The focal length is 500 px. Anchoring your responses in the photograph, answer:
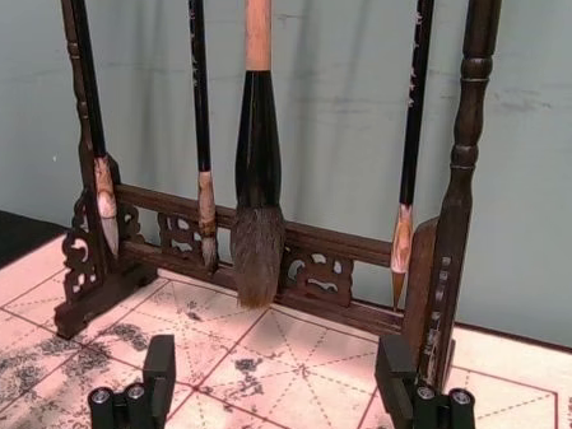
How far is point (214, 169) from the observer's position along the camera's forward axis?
0.44 m

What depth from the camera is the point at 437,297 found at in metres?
0.26

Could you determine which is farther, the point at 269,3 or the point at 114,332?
the point at 114,332

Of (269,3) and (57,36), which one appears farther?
(57,36)

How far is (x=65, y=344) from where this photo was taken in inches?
14.22

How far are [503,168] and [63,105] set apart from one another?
1.336 feet

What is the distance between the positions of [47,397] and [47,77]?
32.1 centimetres

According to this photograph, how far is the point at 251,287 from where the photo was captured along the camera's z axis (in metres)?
0.30

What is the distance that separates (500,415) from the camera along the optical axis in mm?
305

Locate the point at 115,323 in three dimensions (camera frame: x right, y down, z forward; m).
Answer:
(-0.132, 0.085, 0.383)

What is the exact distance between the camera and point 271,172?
269 millimetres

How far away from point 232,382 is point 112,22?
1.050 feet

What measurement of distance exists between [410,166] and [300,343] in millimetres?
174

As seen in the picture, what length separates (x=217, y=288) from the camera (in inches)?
16.80

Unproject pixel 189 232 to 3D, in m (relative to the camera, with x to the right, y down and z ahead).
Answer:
(-0.066, 0.012, 0.340)

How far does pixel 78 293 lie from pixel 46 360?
52 mm

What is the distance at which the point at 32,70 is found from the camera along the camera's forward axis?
490 mm

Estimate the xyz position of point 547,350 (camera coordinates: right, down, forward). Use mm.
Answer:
(176, 92, 353)

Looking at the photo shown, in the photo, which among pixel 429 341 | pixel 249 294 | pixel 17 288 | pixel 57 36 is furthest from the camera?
pixel 57 36

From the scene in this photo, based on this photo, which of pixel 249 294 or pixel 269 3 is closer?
pixel 269 3

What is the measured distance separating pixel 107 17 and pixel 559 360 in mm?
442

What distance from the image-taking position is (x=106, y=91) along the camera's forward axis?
0.46m

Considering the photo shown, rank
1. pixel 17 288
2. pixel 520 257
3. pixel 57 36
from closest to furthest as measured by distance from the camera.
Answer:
pixel 520 257, pixel 17 288, pixel 57 36
